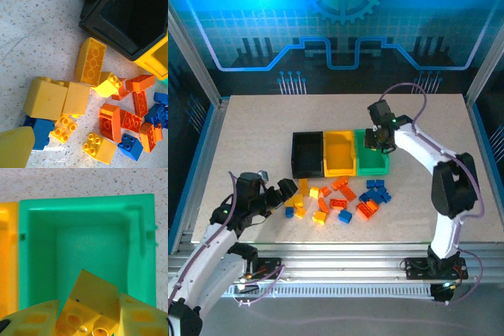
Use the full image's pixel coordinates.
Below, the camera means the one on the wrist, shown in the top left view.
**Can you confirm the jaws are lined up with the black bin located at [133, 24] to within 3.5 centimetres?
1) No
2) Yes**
1

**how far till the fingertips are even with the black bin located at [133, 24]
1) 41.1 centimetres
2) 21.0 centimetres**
2

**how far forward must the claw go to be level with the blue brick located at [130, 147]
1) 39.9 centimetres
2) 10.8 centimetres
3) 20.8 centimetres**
2

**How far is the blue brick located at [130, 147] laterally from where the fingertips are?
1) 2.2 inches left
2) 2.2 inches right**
2

